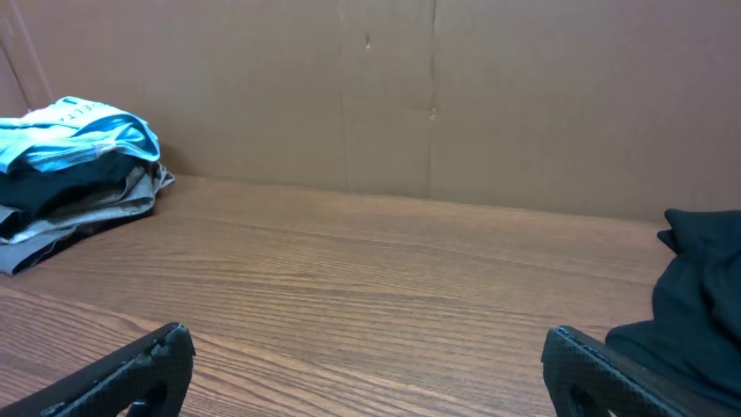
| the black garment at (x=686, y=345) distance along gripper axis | 6.8 inches |
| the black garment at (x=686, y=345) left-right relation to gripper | right |
